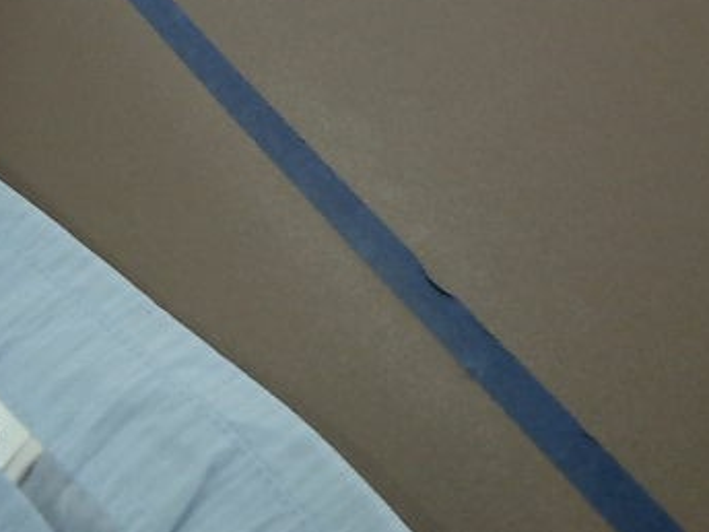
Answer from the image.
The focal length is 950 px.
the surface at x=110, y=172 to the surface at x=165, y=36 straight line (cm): 5.0
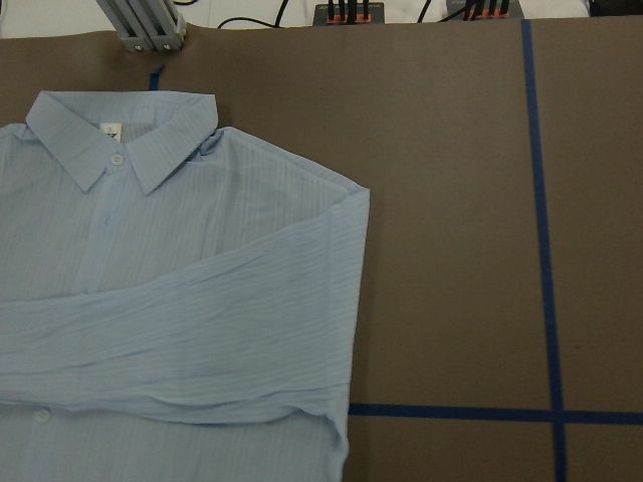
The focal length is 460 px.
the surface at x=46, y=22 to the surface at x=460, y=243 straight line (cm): 66.7
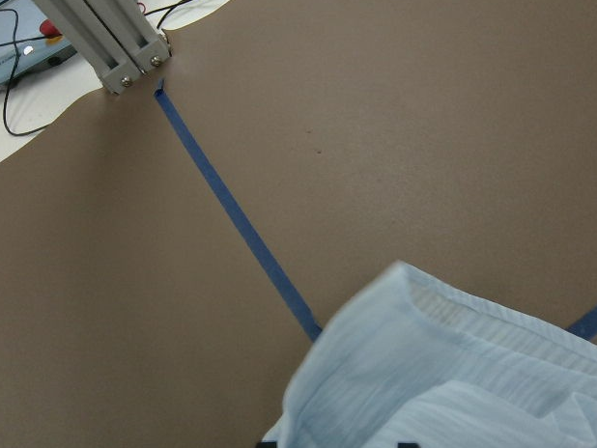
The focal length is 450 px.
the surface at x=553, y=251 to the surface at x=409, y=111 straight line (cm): 13.1
